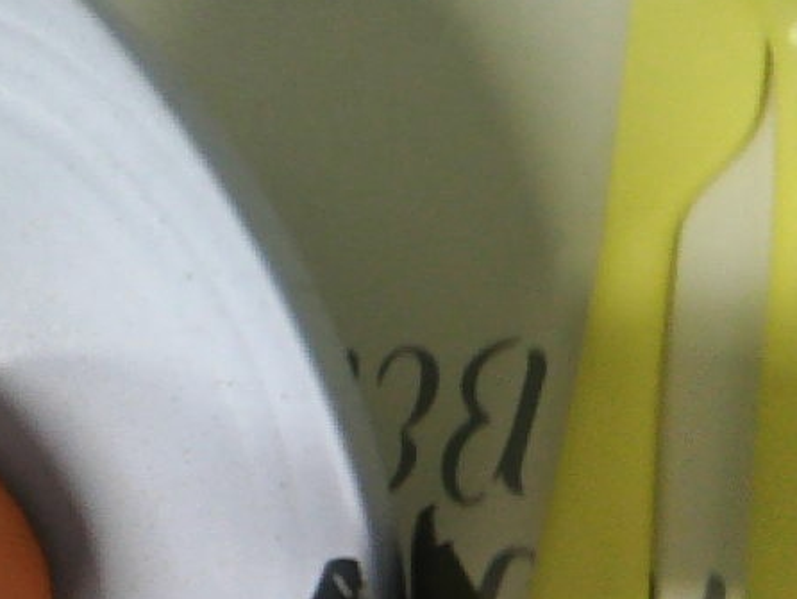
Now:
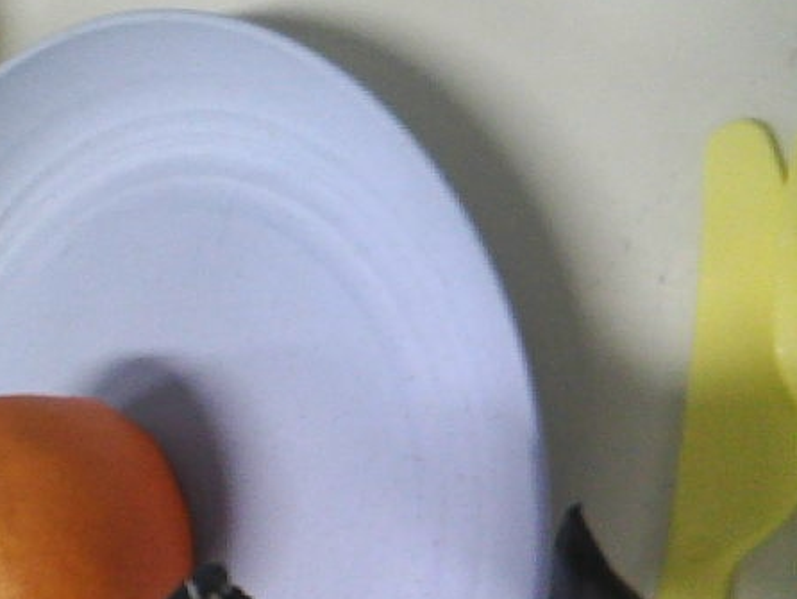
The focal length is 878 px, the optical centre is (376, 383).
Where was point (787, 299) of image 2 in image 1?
out of view
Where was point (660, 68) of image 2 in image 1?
out of view
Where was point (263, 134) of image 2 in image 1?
out of view
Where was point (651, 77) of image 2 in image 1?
out of view
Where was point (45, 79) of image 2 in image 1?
out of view
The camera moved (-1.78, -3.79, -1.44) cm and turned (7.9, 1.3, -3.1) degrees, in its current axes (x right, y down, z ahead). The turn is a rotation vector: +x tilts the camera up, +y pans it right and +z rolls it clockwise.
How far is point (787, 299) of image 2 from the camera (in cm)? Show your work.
Same point in image 1: out of view, so can't triangulate
Estimated depth ≈ 15.4 cm
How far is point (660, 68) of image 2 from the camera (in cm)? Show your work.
Same point in image 1: out of view, so can't triangulate
Estimated depth ≈ 17.3 cm
